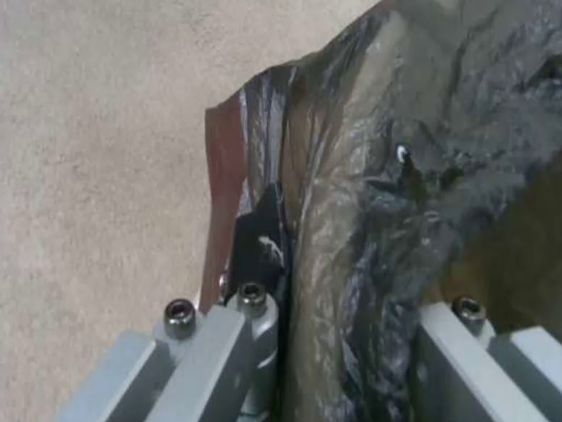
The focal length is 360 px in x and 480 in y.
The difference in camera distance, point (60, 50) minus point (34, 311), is seven centimetres.
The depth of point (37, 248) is thirty centimetres.
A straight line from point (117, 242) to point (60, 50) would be seventeen centimetres long.
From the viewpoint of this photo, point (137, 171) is thirty-five centimetres away.
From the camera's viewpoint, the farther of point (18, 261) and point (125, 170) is point (125, 170).
